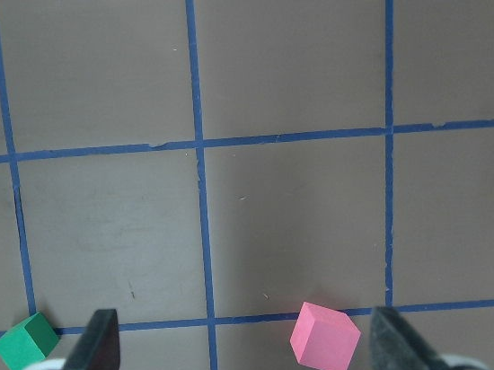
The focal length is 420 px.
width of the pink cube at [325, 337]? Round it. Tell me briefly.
To fit around the pink cube at [325, 337], the fingers should spread 8 cm.
